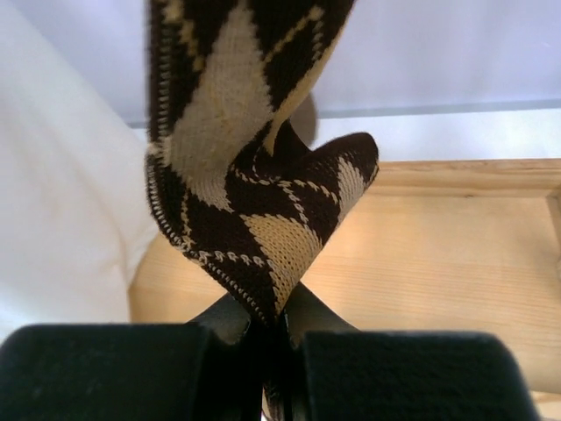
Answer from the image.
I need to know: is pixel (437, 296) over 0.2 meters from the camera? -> yep
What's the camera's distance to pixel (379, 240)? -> 0.385 meters
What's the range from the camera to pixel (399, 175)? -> 0.382 meters
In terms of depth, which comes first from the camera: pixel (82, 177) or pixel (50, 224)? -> pixel (50, 224)
